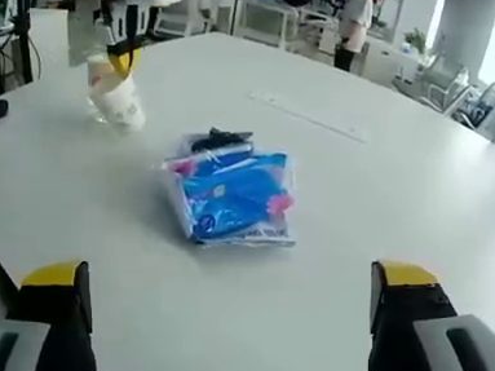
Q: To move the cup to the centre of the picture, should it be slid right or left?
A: Right.
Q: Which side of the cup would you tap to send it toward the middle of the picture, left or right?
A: Left.
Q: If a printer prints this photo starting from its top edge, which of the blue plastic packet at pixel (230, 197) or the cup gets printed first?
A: The cup.
